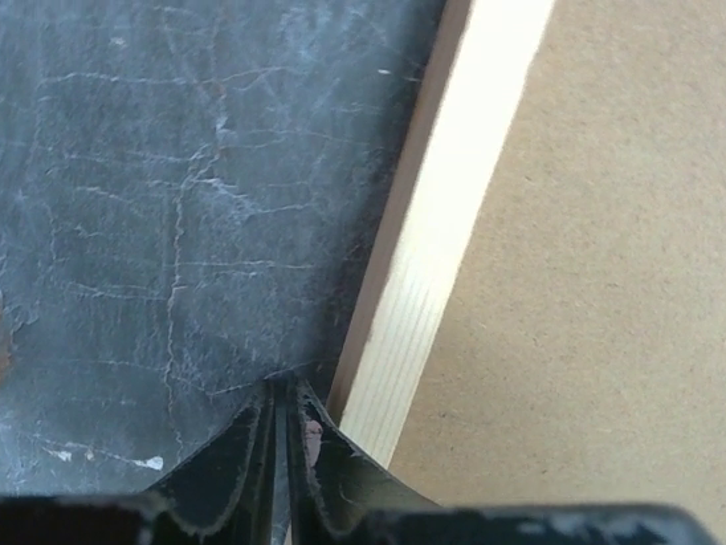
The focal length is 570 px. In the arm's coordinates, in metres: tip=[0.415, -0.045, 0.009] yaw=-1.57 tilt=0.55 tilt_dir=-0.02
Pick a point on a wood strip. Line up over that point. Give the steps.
Wood strip: pixel (488, 39)
Going straight down, the gripper lands at: (281, 389)
Gap right in the image ≈ 0.043 m
Gap up in the image ≈ 0.082 m
Image right, in the arm's axes = (cos(yaw), sin(yaw)) = (cos(-1.57), sin(-1.57)) = (0.001, -1.000)
Image up, in the arm's axes = (-sin(yaw), cos(yaw)) = (1.000, 0.001)
Move = gap right × image right + gap up × image up = 0.043 × (0.001, -1.000) + 0.082 × (1.000, 0.001) = (0.082, -0.043) m
Target = tip + move = (0.415, -0.045) + (0.082, -0.043) = (0.497, -0.088) m
Length of the move = √(0.082² + (-0.043)²) = 0.093 m
Lined up before moving (within 0.02 m)? 0.093 ≥ 0.02, so no
